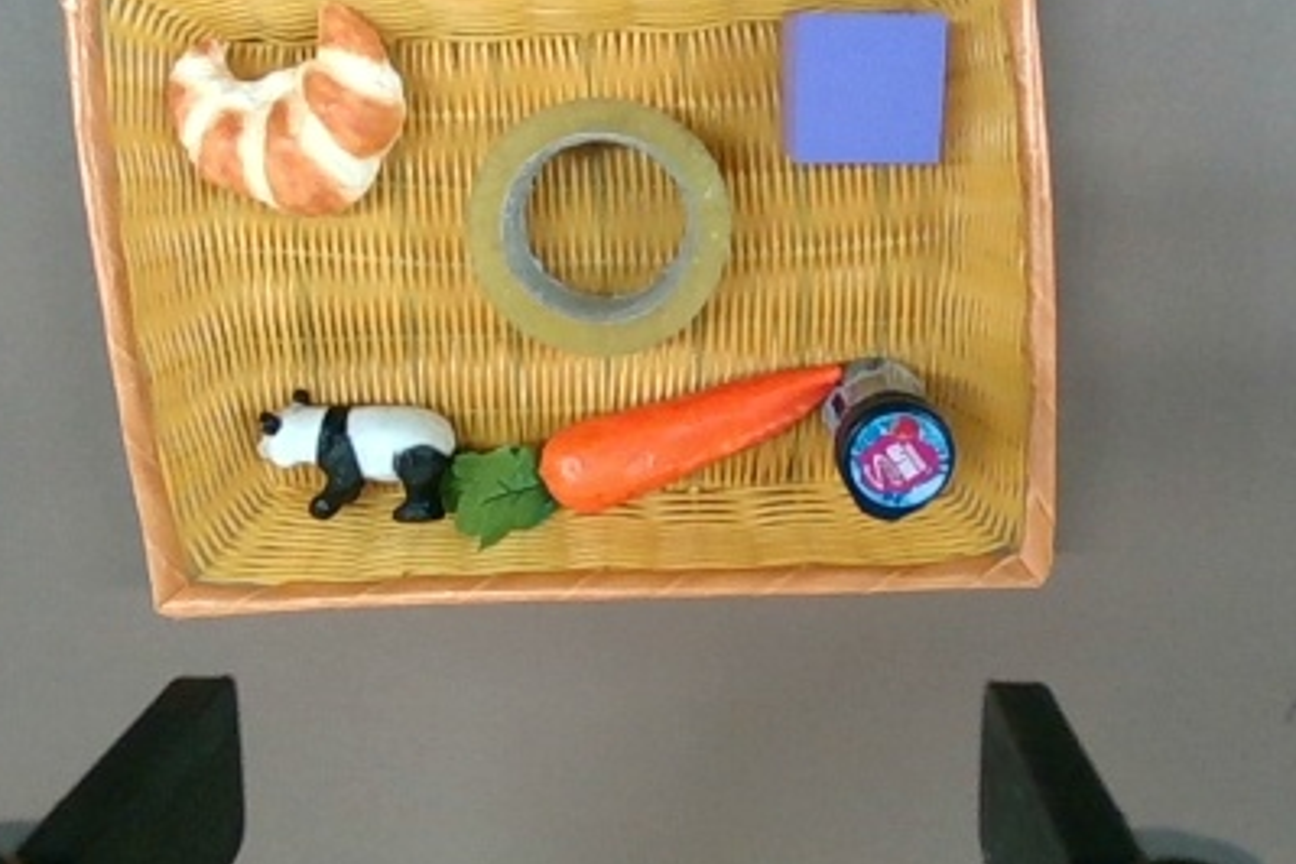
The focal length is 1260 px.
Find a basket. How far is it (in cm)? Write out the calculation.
Position in the image: (235, 300)
Opposite edges: (99, 282), (1050, 248)
Size in pixels = sqrt((1050 - 99)^2 + (282 - 248)^2) = 952 px
Real size: about 39.9 cm
Depth = focal length * real size / size in pixels = 1260 * 39.9 / 952 = 52.8 cm
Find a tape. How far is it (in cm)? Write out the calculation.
Position in the image: (566, 316)
Opposite edges: (469, 228), (729, 228)
Size in pixels = 729 - 469 = 260 px
Real size: about 11.0 cm
Depth = focal length * real size / size in pixels = 1260 * 11.0 / 260 = 53.3 cm
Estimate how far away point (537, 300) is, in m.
0.543
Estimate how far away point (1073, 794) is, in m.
0.122
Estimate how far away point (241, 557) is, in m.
0.569
